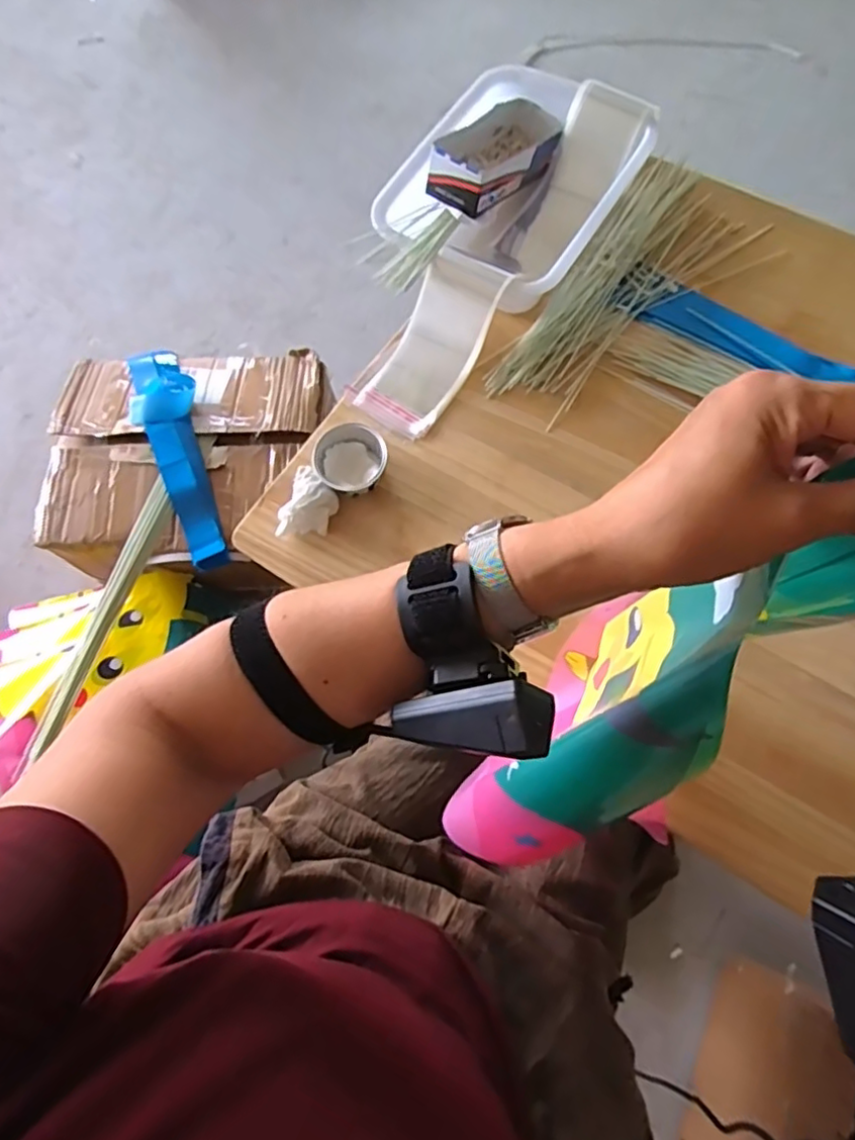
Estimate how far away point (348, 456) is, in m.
0.70
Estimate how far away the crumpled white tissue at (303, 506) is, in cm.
69.5
